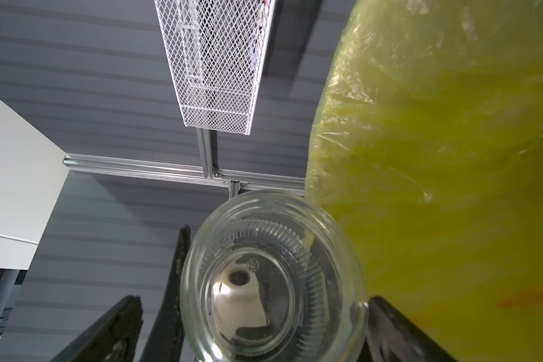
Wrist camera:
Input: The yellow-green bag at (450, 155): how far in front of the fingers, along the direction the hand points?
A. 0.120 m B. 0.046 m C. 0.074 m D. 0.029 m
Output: A
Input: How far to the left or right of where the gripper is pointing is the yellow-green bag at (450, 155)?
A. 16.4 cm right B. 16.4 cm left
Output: A
